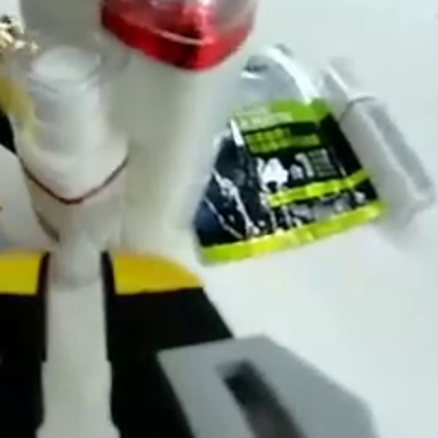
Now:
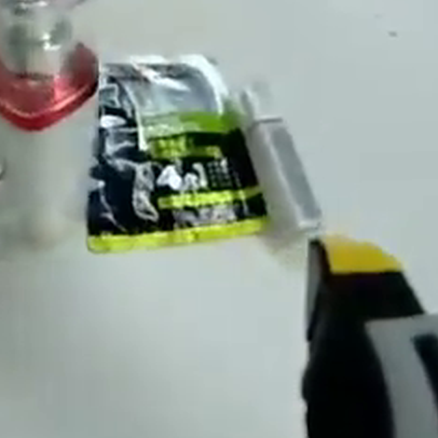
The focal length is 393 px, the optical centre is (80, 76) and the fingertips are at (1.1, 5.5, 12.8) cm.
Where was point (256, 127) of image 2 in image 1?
[351, 108]
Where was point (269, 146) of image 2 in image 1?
[369, 125]
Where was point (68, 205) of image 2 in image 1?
[176, 212]
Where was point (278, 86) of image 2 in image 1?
[360, 67]
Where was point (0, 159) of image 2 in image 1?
[127, 137]
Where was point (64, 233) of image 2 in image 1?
[173, 248]
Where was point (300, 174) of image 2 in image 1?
[406, 149]
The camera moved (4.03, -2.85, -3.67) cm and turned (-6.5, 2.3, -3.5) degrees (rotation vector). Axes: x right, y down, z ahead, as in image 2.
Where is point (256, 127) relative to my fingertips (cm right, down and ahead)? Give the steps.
Same point in image 1: (351, 108)
Lens distortion: too large to triangulate
Estimated depth ≈ 24.6 cm
Right of the camera ≈ 11.9 cm
Down from the camera ≈ 3.5 cm
From the fingertips = (right, down, depth) - fingertips = (11.9, 3.5, 24.6) - (1.1, 5.5, 12.8) = (10.8, -2.0, 11.8) cm
If I closed now, would that point be between the fingertips? no
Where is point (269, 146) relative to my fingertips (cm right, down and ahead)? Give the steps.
Same point in image 1: (369, 125)
Lens distortion: too large to triangulate
Estimated depth ≈ 23.3 cm
Right of the camera ≈ 12.4 cm
Down from the camera ≈ 4.6 cm
From the fingertips = (right, down, depth) - fingertips = (12.4, 4.6, 23.3) - (1.1, 5.5, 12.8) = (11.3, -0.9, 10.5) cm
If I closed now, would that point be between the fingertips? no
